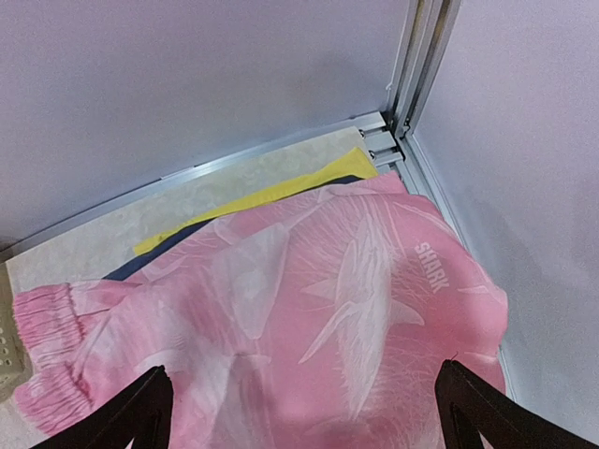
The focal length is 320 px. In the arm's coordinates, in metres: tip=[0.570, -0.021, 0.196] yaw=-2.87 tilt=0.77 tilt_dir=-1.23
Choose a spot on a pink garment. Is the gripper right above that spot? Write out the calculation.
Pink garment: at (302, 322)
Going straight down, the gripper lands at: (310, 371)
Error right in the image ≈ -0.003 m
Error up in the image ≈ 0.024 m
Image right, in the arm's axes = (cos(yaw), sin(yaw)) = (cos(-2.87), sin(-2.87)) = (-0.963, -0.268)
Image up, in the arm's axes = (-sin(yaw), cos(yaw)) = (0.268, -0.963)
Move = error right * image right + error up * image up = -0.003 * (-0.963, -0.268) + 0.024 * (0.268, -0.963) = (0.009, -0.022) m
Target = tip + move = (0.570, -0.021) + (0.009, -0.022) = (0.579, -0.043) m
Length of the move = sqrt(0.009^2 + (-0.022)^2) = 0.024 m
Lined up (within 0.02 m)? 0.024 >= 0.02, so no
